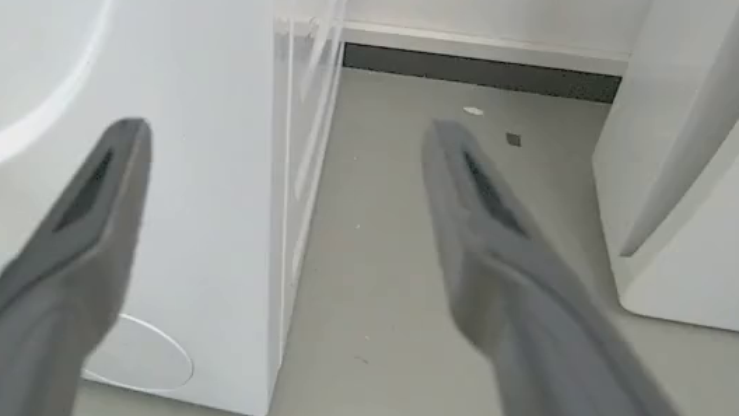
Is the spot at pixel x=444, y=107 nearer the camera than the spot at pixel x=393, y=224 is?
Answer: No.
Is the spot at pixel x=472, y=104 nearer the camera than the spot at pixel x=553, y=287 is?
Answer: No.
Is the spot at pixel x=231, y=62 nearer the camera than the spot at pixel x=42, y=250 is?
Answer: No.
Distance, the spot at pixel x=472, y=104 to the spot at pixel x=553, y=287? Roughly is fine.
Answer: 866 millimetres.
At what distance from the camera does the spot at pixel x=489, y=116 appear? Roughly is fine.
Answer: 909 millimetres.
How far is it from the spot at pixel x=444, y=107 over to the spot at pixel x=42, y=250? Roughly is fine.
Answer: 856 millimetres.
